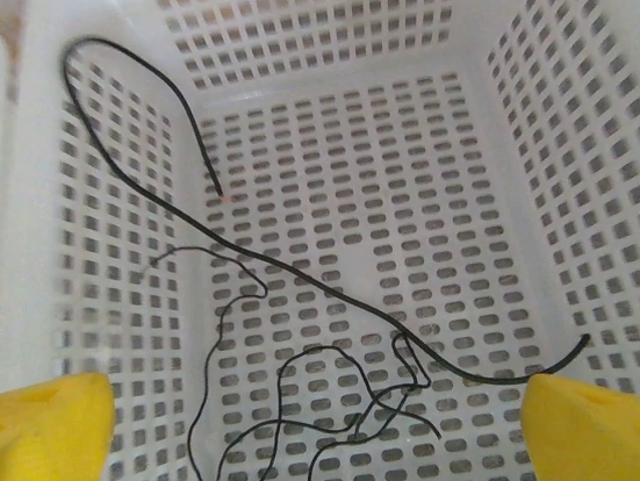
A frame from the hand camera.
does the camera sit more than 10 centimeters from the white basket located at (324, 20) yes
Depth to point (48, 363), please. approx. 16.4 centimeters
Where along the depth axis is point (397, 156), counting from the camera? approx. 27.6 centimeters
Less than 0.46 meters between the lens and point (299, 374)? yes
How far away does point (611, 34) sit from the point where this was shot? approx. 18.3 centimeters
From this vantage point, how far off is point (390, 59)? approx. 28.3 centimeters
